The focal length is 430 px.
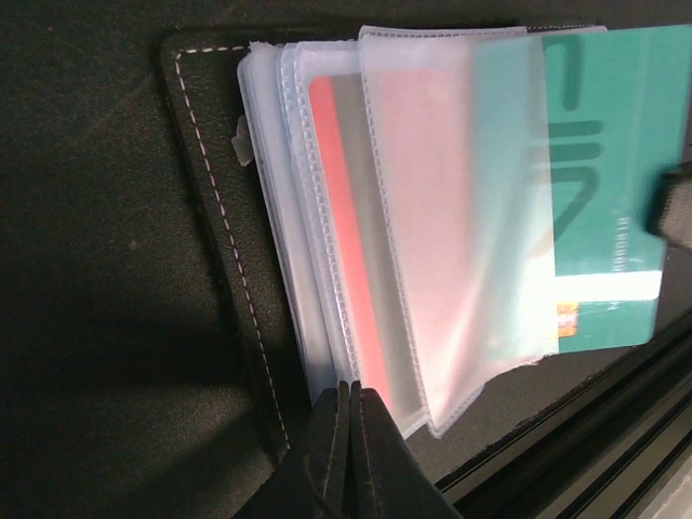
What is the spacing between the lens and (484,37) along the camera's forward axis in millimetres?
93

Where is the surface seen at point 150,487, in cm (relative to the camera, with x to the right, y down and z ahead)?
(-3.9, 4.5, 8.4)

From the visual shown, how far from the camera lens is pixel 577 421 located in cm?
21.0

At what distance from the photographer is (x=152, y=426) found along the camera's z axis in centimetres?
8.3

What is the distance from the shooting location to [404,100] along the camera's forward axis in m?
0.086

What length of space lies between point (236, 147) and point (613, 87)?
85 millimetres

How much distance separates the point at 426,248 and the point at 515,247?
2.6 centimetres

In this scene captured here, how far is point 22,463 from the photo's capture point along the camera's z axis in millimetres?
71

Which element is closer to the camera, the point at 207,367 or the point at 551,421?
the point at 207,367

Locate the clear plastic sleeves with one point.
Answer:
(454, 216)

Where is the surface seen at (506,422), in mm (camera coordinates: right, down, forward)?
(56, 56, 149)

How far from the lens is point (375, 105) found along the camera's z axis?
8.3cm

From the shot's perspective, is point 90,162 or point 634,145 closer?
point 90,162

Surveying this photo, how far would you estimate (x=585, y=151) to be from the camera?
101mm

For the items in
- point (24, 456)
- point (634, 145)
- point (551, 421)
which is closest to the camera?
point (24, 456)

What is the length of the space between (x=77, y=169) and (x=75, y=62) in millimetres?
18

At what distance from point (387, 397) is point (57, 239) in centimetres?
7.3

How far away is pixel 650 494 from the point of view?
0.757 ft
